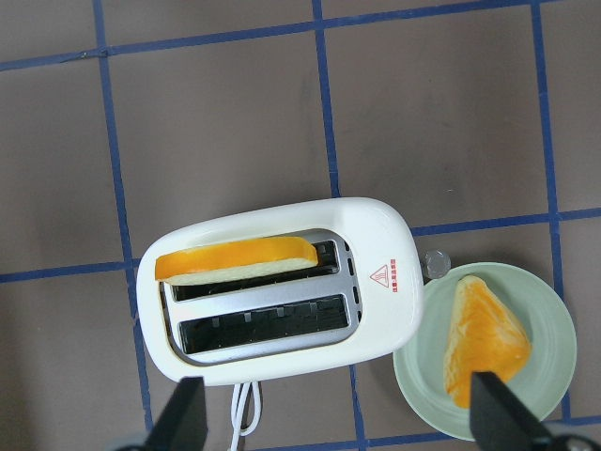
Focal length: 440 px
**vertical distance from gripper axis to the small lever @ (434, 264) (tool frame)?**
You need 0.3 inches up.

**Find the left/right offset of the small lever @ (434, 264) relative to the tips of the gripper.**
3.6 inches right.

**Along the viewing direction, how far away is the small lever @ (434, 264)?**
Estimated at 13.7 inches.

